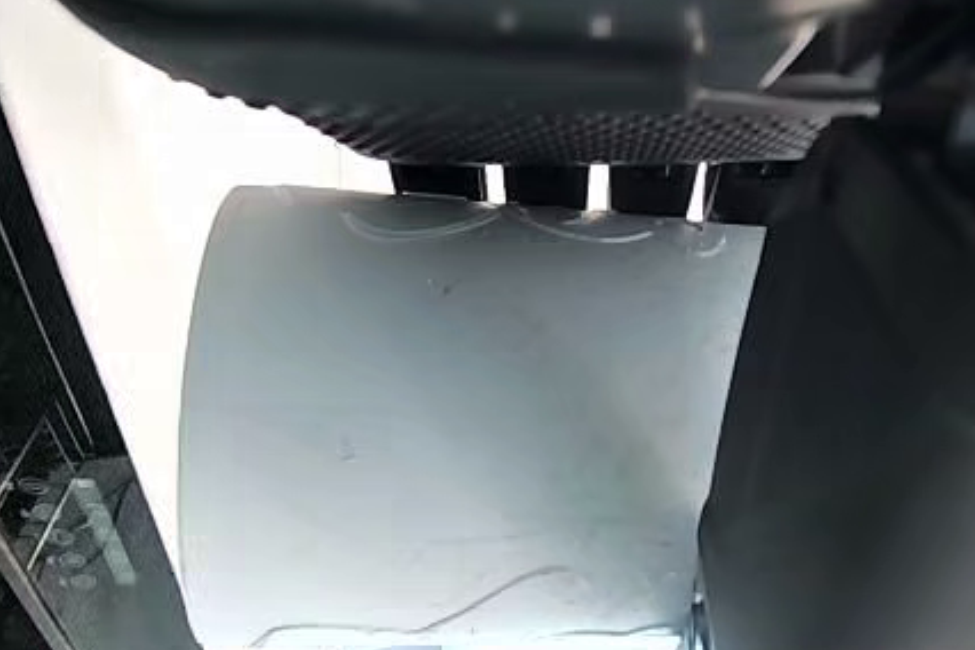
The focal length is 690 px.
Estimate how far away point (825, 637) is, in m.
0.055
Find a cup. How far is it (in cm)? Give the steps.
Pixel: (447, 429)
Endpoints: (449, 633), (479, 206)
Span in pixels = √((479 − 449)² + (633 − 206)²) = 428 px
Real span ≈ 5.4 cm
Depth = focal length × real span ÷ span in pixels = 690 × 5.4 ÷ 428 = 8.7 cm
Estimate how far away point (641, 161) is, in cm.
8.3
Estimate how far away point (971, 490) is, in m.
0.042
